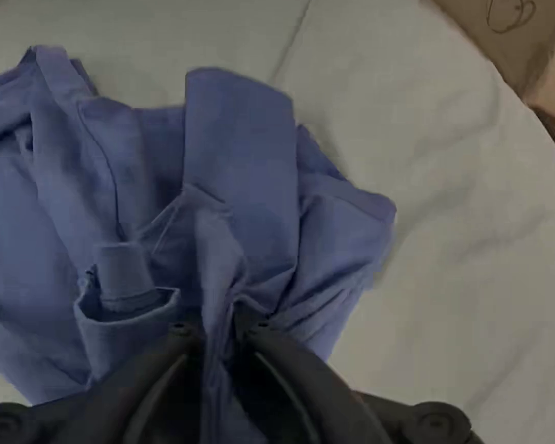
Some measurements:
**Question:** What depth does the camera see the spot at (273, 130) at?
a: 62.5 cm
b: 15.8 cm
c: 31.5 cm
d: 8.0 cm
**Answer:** b

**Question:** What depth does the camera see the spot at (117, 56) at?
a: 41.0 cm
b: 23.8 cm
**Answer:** b

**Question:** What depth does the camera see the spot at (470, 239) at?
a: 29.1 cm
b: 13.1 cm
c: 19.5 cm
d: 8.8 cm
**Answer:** c

